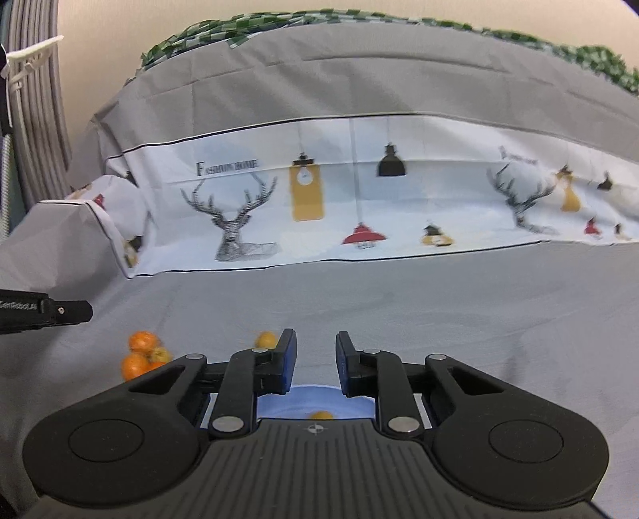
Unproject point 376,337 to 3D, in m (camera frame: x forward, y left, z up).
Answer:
(0.352, -0.074, -0.083)

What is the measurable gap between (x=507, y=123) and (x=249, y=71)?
21.40 inches

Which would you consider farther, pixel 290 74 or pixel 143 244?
pixel 143 244

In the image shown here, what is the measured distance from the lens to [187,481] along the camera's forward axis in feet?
0.13

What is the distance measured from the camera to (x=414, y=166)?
53.3cm

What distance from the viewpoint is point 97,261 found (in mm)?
420

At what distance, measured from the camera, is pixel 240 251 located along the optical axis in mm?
554

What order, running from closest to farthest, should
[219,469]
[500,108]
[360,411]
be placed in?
[219,469] < [360,411] < [500,108]

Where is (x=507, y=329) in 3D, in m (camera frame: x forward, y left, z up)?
(0.331, -0.251, -0.079)

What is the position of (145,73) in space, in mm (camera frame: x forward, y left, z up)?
(509, 395, 454)

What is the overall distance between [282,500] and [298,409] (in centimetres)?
25.0

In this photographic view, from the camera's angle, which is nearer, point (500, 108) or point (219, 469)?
point (219, 469)

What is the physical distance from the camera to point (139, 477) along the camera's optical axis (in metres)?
0.04

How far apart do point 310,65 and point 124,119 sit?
0.42 meters

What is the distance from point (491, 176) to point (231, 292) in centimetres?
54.2

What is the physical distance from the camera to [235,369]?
3.35 inches

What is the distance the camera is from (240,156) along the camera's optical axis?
558 millimetres

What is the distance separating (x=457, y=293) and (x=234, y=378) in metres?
0.39

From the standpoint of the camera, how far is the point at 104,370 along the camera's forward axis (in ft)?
1.02

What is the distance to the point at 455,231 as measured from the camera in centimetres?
54.0

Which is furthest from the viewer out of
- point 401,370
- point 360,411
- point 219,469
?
point 360,411

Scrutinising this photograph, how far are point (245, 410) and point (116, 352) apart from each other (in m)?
0.39

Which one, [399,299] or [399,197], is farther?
[399,197]
